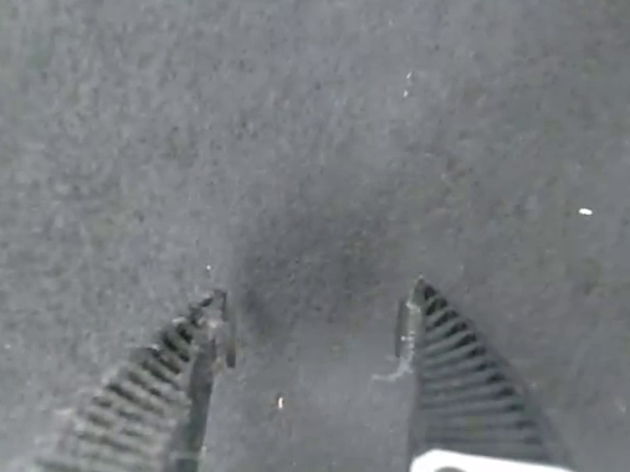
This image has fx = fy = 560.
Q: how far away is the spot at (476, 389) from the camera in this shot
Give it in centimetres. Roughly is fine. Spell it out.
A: nine centimetres
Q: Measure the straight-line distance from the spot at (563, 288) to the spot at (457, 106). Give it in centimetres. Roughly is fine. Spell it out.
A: five centimetres
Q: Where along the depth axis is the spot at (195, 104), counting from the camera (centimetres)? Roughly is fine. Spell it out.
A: twelve centimetres
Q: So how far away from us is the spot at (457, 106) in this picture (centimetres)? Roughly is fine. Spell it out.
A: twelve centimetres
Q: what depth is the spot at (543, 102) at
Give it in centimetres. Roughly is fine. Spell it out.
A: thirteen centimetres
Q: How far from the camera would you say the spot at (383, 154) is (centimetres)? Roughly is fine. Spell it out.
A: twelve centimetres
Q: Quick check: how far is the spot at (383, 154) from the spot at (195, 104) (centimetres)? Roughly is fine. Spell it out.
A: four centimetres
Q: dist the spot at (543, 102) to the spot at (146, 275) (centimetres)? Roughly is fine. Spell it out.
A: nine centimetres
